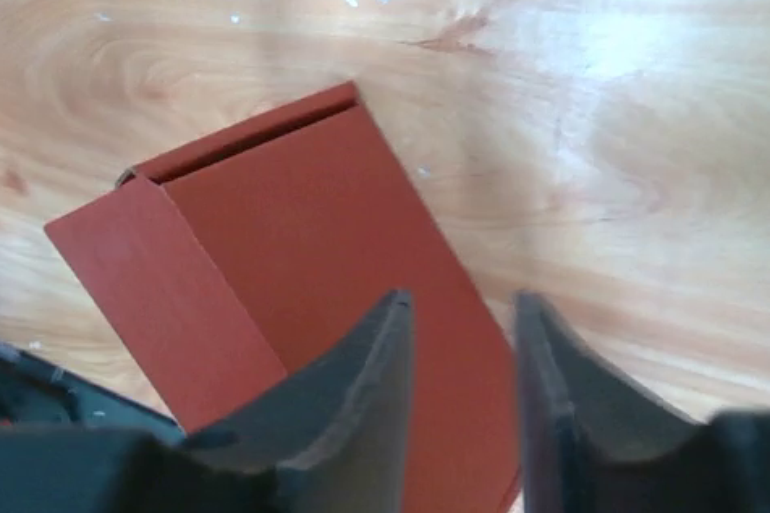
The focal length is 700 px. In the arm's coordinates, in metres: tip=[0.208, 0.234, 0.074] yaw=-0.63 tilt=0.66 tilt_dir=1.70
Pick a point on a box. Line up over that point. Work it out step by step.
Box: at (256, 232)
Going straight down, the gripper lands at: (546, 212)
Gap right in the picture: about -0.046 m
Gap up in the picture: about 0.010 m, after correcting for the viewing angle (in raw pixels, the point is below the landing spot)
Picture right, in the arm's axes = (cos(yaw), sin(yaw)) = (cos(-0.63), sin(-0.63)) = (0.808, -0.589)
Picture up, in the arm's axes = (-sin(yaw), cos(yaw)) = (0.589, 0.808)
Move = gap right * picture right + gap up * picture up = -0.046 * (0.808, -0.589) + 0.010 * (0.589, 0.808) = (-0.031, 0.035) m
Goal = tip + move = (0.208, 0.234) + (-0.031, 0.035) = (0.177, 0.269) m
Length of the move = sqrt((-0.031)^2 + 0.035^2) = 0.047 m
Already lined up (within 0.02 m)? 0.047 >= 0.02, so no
